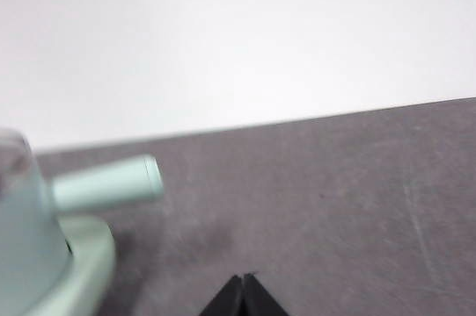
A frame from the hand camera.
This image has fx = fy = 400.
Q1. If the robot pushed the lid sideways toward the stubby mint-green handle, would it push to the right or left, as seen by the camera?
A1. right

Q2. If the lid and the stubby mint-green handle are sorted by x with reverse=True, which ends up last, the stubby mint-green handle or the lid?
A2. the lid

